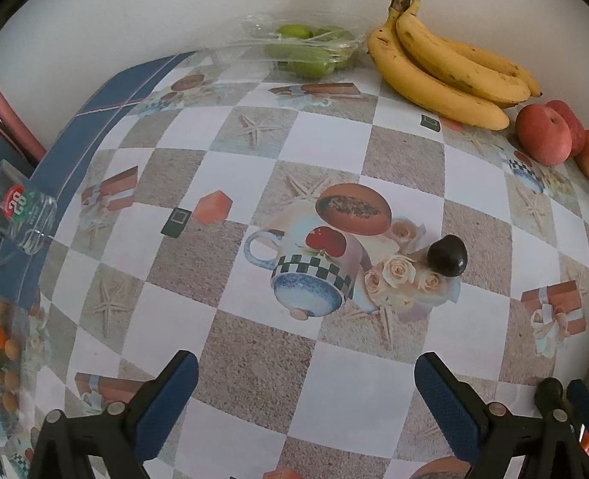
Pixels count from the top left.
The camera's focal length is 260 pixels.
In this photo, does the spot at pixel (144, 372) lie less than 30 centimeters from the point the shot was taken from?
Yes.
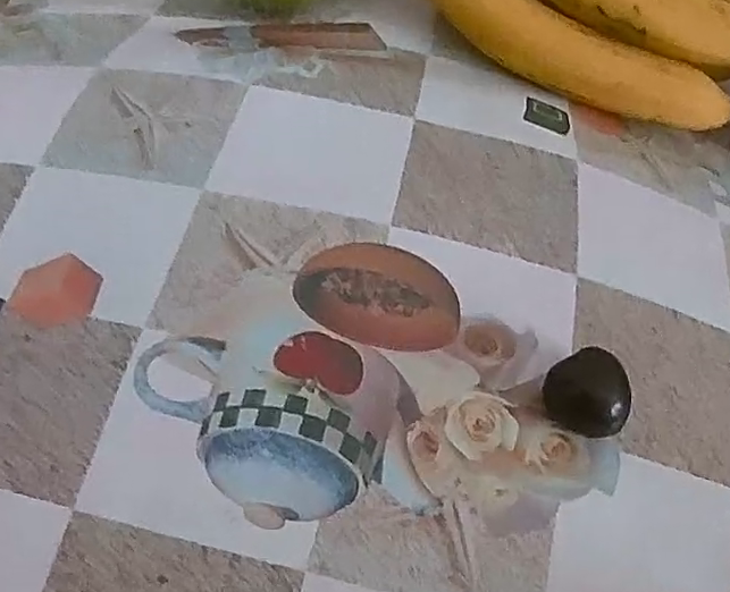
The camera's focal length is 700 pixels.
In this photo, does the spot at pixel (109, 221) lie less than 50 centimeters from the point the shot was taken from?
Yes.
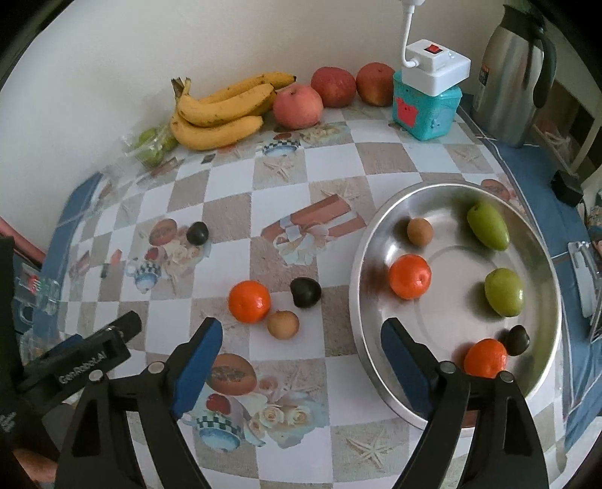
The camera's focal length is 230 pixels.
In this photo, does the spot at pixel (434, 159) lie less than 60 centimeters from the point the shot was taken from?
Yes.
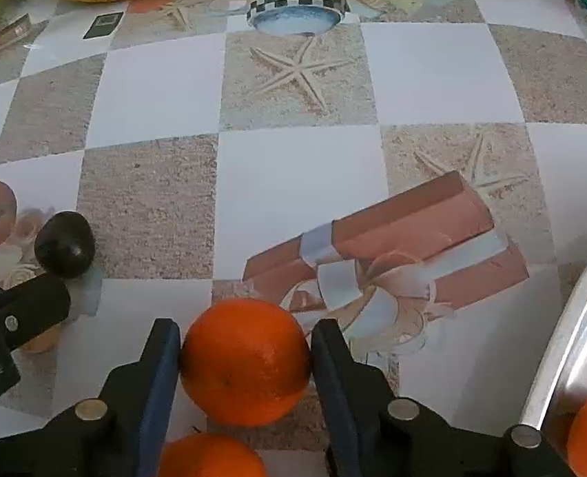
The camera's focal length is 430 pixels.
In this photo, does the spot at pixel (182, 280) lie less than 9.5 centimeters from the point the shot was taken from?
No.
